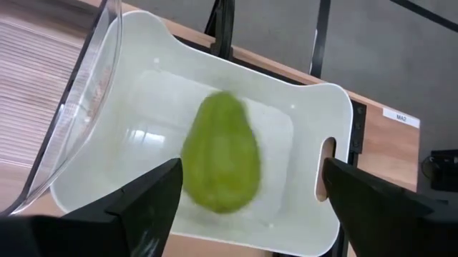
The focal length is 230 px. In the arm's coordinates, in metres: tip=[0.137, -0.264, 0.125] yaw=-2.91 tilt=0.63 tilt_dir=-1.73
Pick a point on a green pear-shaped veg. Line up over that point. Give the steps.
Green pear-shaped veg: pixel (220, 150)
Spot straight below the gripper: (219, 174)
Offset right in the image ≈ 0.000 m
Offset up in the image ≈ 0.017 m
Image right, in the arm's axes = (cos(yaw), sin(yaw)) = (cos(-2.91), sin(-2.91)) = (-0.973, -0.230)
Image up, in the arm's axes = (-sin(yaw), cos(yaw)) = (0.230, -0.973)
Move = offset right * image right + offset up * image up = 0.000 * (-0.973, -0.230) + 0.017 * (0.230, -0.973) = (0.004, -0.017) m
Goal = tip + move = (0.137, -0.264) + (0.004, -0.017) = (0.141, -0.281) m
Distance to move = sqrt(0.004^2 + (-0.017)^2) = 0.017 m
Lined up to begin with (within 0.02 m)? 0.017 < 0.02, so yes
